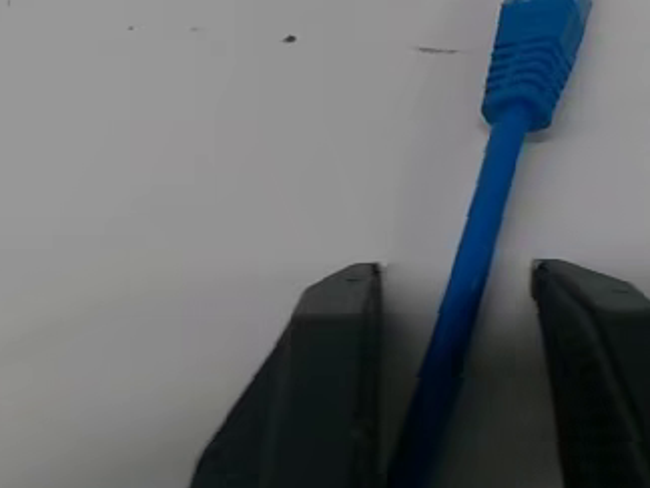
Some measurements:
> How far off is the point at (x=295, y=340) from whoever took this picture?
[1] 1.5 inches
[2] 3.0 inches
[3] 2.1 inches
[4] 1.1 inches
2
> distance the point at (x=340, y=292) and the point at (x=295, y=340)
0.3 inches
> What depth would a depth sensor at the camera report for the point at (x=366, y=237)?
[1] 7.2 inches
[2] 4.3 inches
2
> How far is the point at (x=464, y=404) located from the point at (x=610, y=400)?
[1] 2.9 inches
[2] 0.7 inches
[3] 1.8 inches
[4] 1.1 inches
4
